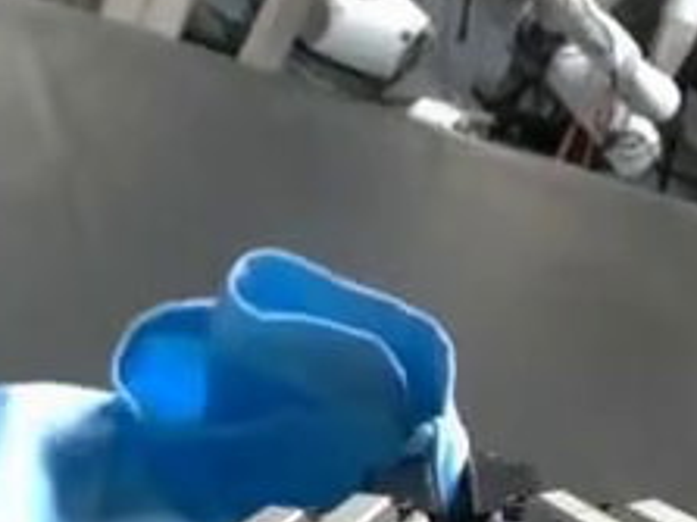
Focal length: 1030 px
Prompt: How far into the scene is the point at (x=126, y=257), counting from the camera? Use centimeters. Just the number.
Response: 42.1

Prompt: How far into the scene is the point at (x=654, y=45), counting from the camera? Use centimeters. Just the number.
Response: 204.0

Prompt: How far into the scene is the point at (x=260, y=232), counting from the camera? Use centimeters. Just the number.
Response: 48.7

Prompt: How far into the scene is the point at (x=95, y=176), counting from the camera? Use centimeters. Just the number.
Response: 45.7

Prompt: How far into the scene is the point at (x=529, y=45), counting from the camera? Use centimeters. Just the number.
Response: 227.1

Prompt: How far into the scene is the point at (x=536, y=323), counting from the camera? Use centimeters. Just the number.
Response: 55.2

